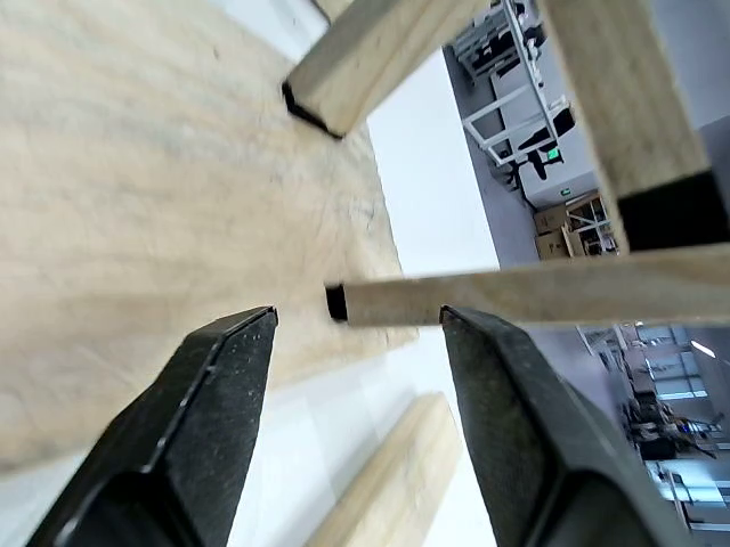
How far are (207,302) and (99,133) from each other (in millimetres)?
59

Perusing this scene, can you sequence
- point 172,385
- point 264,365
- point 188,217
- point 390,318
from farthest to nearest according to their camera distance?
1. point 390,318
2. point 188,217
3. point 264,365
4. point 172,385

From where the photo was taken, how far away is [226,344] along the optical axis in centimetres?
6.7

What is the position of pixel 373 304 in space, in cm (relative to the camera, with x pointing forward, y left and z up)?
(17.8, -0.7, -0.5)

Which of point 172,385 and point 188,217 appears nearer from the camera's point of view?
point 172,385

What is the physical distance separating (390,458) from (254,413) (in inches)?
4.42

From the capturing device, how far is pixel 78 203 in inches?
3.73

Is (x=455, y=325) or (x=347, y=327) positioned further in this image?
(x=347, y=327)

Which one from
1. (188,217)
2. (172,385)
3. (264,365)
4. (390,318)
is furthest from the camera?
(390,318)

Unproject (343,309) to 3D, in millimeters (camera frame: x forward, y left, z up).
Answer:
(187, 9, -7)

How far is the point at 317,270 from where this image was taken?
0.579ft

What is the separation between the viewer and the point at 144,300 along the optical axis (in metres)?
0.101

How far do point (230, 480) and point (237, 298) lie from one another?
0.073 metres

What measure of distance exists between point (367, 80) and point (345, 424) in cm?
18.7

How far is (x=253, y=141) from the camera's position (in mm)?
161

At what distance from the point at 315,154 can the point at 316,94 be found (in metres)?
0.031

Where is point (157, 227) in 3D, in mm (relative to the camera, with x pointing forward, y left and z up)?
(110, 64, 22)

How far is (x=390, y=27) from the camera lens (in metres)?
0.175

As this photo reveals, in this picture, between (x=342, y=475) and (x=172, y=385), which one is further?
(x=342, y=475)

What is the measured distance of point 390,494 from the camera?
16.0 centimetres

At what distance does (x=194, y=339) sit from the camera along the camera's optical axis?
0.229 ft

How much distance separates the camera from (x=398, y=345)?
8.64 inches
